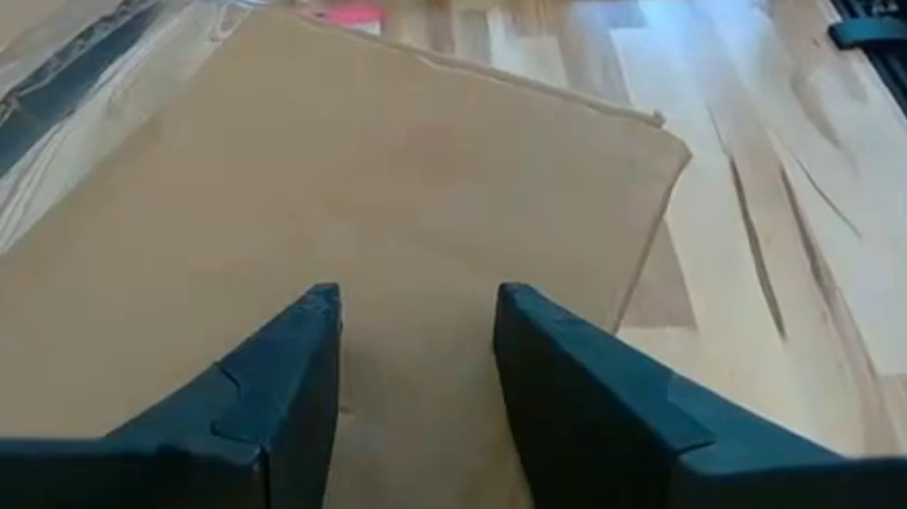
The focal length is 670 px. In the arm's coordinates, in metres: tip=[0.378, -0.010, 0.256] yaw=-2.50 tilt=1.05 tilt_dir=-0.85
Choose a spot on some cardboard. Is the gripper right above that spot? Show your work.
Cardboard: pixel (301, 154)
Where the gripper would land: (428, 355)
Error right in the image ≈ -0.025 m
Error up in the image ≈ 0.049 m
Image right, in the arm's axes = (cos(yaw), sin(yaw)) = (cos(-2.50), sin(-2.50)) = (-0.801, -0.598)
Image up, in the arm's axes = (-sin(yaw), cos(yaw)) = (0.598, -0.801)
Move = error right * image right + error up * image up = -0.025 * (-0.801, -0.598) + 0.049 * (0.598, -0.801) = (0.049, -0.024) m
Target = tip + move = (0.378, -0.010) + (0.049, -0.024) = (0.427, -0.034) m
Distance to move = sqrt(0.049^2 + (-0.024)^2) = 0.055 m
Lined up (within 0.02 m)? 0.055 >= 0.02, so no
